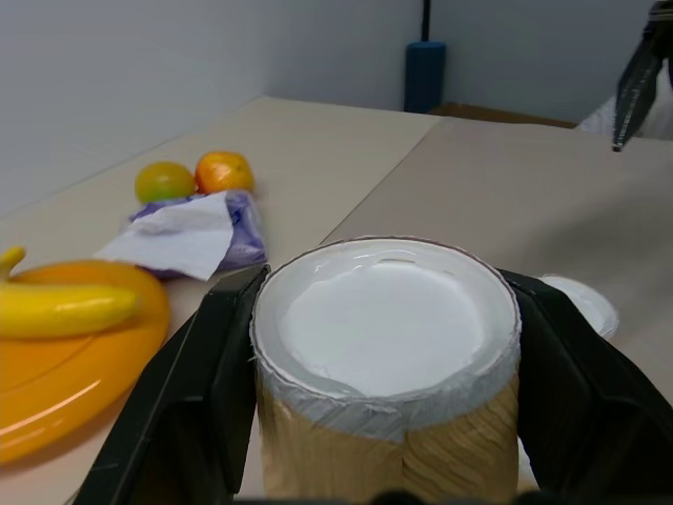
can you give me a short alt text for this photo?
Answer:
a gripper holds a round white-topped container with wood-look sides above a table with fruit and an orange plate.
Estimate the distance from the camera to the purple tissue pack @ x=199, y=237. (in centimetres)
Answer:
Relative to the camera, the purple tissue pack @ x=199, y=237 sits at a depth of 37.5 cm.
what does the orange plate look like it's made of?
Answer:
shiny plastic
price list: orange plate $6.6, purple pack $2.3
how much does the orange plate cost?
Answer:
the orange plate costs $6.6.
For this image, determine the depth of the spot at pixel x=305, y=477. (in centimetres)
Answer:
The spot at pixel x=305, y=477 lies at roughly 6.6 cm from the camera.
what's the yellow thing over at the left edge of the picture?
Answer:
a banana, maybe a toy one
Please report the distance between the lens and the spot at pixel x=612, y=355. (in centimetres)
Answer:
Seen from the camera, the spot at pixel x=612, y=355 lies at a depth of 6.3 cm.
